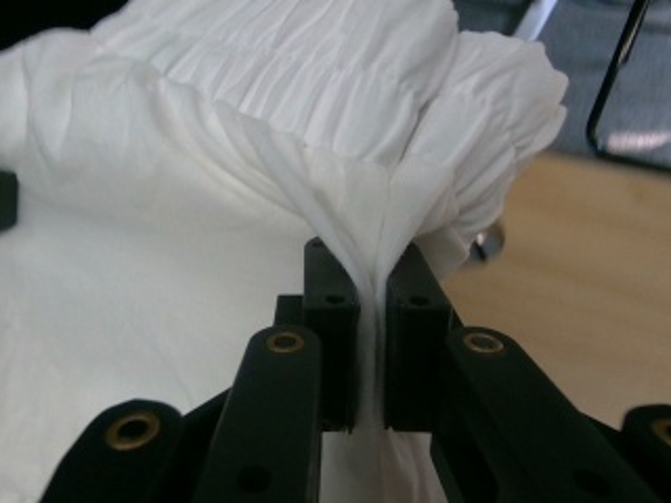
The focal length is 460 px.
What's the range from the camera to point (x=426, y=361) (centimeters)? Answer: 7.8 cm, roughly.
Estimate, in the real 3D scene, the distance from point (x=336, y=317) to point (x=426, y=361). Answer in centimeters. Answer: Close to 1.7 cm.
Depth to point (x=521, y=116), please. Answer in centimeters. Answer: Its depth is about 11.4 cm.
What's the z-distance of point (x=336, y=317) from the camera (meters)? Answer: It's about 0.078 m away.
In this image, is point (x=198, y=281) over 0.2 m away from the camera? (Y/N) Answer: N
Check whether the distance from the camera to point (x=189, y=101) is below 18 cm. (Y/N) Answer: Y
